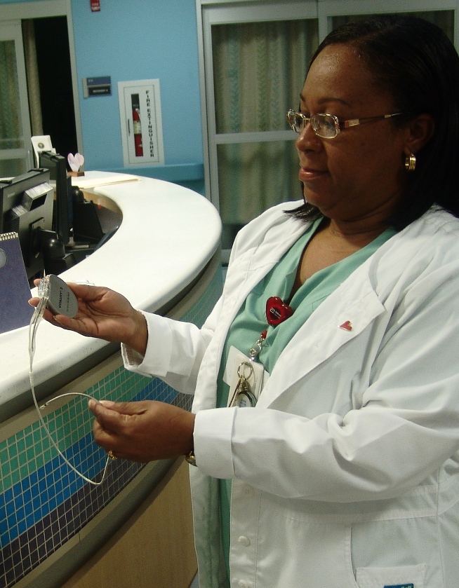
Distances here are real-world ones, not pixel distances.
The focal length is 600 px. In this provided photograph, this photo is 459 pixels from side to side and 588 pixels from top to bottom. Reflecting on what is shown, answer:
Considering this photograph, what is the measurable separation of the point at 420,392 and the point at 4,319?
30.3 inches

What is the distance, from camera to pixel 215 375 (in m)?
1.11

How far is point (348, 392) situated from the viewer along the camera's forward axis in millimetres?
905

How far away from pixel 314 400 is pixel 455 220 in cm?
38

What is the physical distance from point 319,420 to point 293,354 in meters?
0.12

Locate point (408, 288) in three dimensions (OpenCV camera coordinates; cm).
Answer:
(27, -1, 89)

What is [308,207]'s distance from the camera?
127cm

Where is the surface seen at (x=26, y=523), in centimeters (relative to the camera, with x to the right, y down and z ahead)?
(-35, 39, 102)

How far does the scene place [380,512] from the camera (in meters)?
0.93

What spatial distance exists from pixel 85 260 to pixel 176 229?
56 centimetres

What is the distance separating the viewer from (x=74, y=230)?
3324 mm

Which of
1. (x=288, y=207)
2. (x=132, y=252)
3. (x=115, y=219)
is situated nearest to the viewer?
(x=288, y=207)

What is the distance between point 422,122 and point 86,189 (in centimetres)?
300

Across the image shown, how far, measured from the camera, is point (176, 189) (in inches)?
133

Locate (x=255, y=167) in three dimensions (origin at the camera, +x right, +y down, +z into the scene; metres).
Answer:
(0.26, -1.28, 5.99)

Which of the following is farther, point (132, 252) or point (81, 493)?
point (132, 252)

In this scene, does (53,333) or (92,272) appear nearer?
(53,333)

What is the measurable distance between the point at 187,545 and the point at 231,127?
189 inches

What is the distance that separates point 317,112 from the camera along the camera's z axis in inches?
38.9

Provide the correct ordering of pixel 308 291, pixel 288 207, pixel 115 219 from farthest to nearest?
pixel 115 219 → pixel 288 207 → pixel 308 291

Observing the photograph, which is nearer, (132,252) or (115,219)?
(132,252)

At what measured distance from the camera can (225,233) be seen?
623 centimetres

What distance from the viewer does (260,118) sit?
19.2 ft
